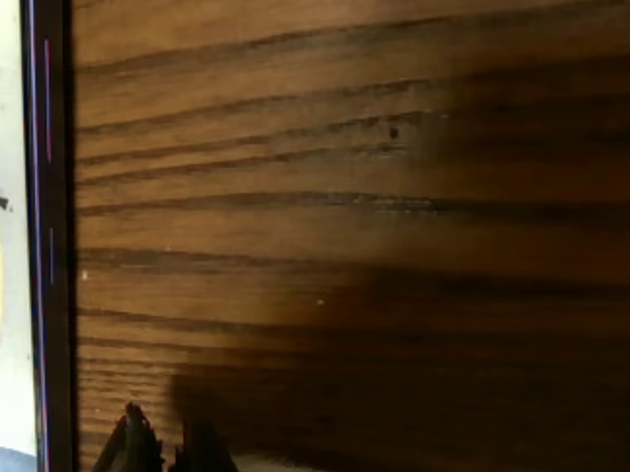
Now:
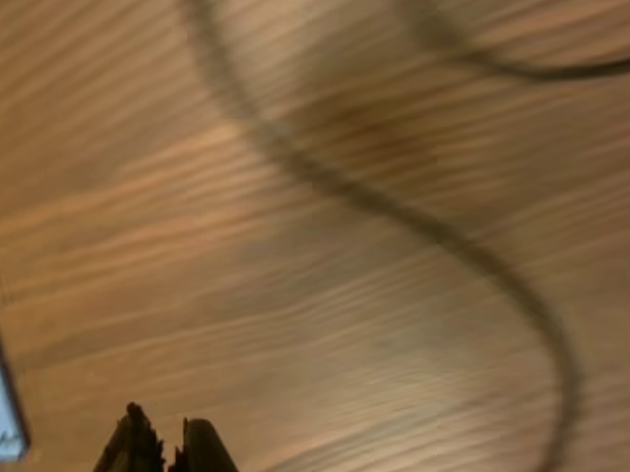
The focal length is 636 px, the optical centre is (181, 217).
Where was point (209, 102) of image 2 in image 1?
out of view
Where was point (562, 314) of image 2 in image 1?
out of view
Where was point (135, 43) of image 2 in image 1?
out of view
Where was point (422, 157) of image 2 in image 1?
out of view
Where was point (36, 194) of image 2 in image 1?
out of view
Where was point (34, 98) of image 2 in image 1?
out of view
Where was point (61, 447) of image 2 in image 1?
out of view
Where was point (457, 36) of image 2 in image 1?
out of view
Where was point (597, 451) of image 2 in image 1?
out of view
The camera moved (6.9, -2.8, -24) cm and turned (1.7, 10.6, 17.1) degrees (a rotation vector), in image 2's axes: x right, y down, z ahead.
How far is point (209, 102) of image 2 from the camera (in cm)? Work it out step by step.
In image 1: out of view, so can't triangulate
Depth ~ 28.7 cm
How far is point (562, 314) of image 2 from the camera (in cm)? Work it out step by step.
In image 1: out of view, so can't triangulate
Depth ~ 27.8 cm
